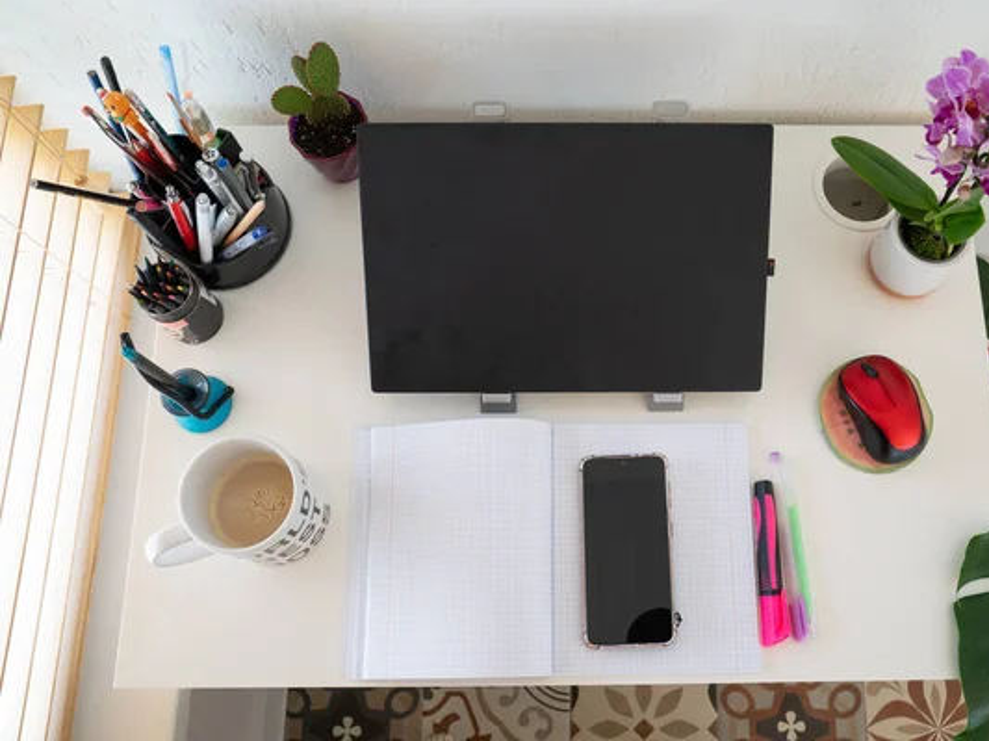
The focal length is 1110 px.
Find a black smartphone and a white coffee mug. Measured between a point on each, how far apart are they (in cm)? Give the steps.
Black smartphone: at (628, 550), depth ≈ 90.7 cm
White coffee mug: at (201, 522), depth ≈ 84.0 cm
Gap in the image plane ≈ 33.0 cm
Depth gap = 90.7 - 84.0 = 6.7 cm
Straight-line distance = √(gap in the image plane² + depth gap²) = √(33.0² + 6.7²) = 33.7 cm
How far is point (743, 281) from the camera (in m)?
0.923
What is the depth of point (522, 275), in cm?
92.6
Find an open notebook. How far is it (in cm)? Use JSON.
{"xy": [522, 550], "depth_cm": 90.4}
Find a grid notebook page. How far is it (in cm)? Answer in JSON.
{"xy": [457, 550], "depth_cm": 90.3}
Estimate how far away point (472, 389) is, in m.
0.932
